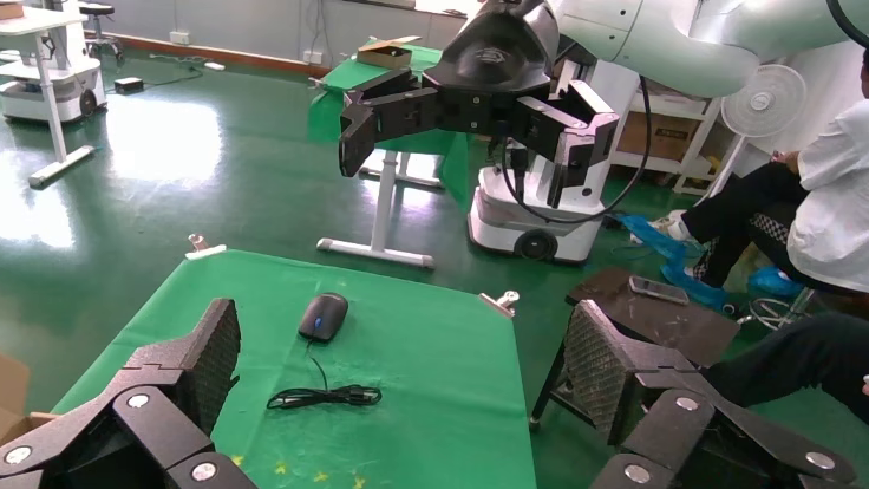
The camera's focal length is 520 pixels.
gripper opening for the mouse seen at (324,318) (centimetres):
6
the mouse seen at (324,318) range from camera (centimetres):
78
